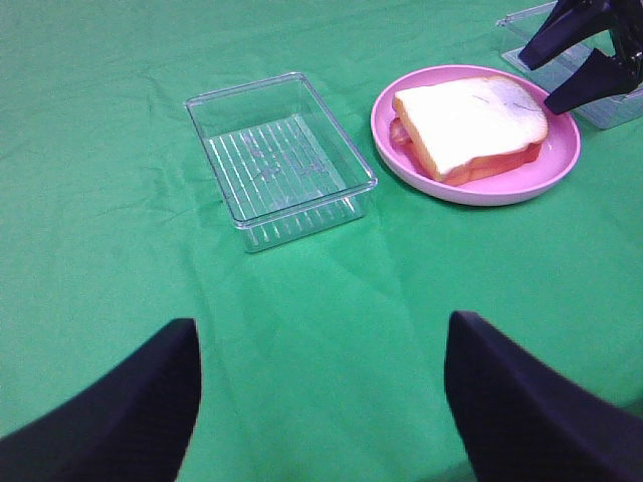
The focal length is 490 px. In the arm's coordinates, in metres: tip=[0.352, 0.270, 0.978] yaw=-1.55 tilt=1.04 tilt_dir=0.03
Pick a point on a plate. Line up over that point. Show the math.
Plate: pixel (518, 185)
Spot straight below the gripper: below the picture
Error right in the picture ~ 0.201 m
Error up in the picture ~ 0.285 m
Picture right, in the arm's axes = (cos(yaw), sin(yaw)) = (cos(-1.55), sin(-1.55)) = (0.021, -1.000)
Picture up, in the arm's axes = (-sin(yaw), cos(yaw)) = (1.000, 0.021)
Move = error right * picture right + error up * picture up = 0.201 * (0.021, -1.000) + 0.285 * (1.000, 0.021) = (0.289, -0.195) m
New position = tip + move = (0.352, 0.270) + (0.289, -0.195) = (0.641, 0.075) m
Distance to move = sqrt(0.289**2 + (-0.195)**2) = 0.349 m
Lined up already (within 0.02 m)? 0.349 >= 0.02, so no
